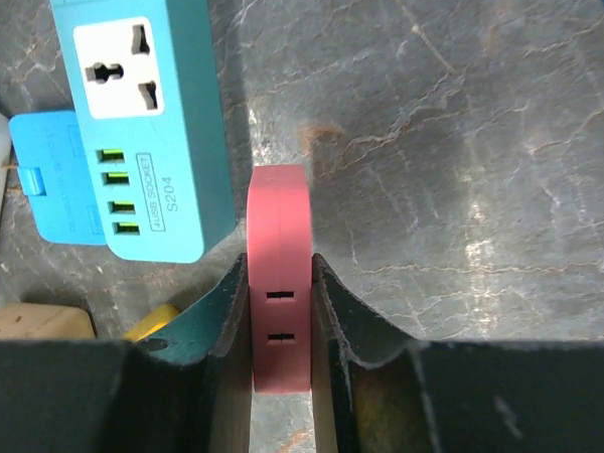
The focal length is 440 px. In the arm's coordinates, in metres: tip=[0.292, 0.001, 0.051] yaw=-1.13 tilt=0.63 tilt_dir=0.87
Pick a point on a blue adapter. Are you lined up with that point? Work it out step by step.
Blue adapter: pixel (130, 12)
Going straight down, the gripper lands at: (313, 219)
Error right in the image ≈ -0.060 m
Error up in the image ≈ 0.082 m
Image right, in the arm's axes = (cos(yaw), sin(yaw)) = (cos(-1.13), sin(-1.13)) = (0.427, -0.904)
Image up, in the arm's axes = (-sin(yaw), cos(yaw)) = (0.904, 0.427)
Move = error right · image right + error up · image up = -0.060 · (0.427, -0.904) + 0.082 · (0.904, 0.427) = (0.049, 0.089) m
New position = tip + move = (0.292, 0.001) + (0.049, 0.089) = (0.341, 0.090) m
Length of the move = √(0.049² + 0.089²) = 0.102 m
Lined up (within 0.02 m)? 0.102 ≥ 0.02, so no
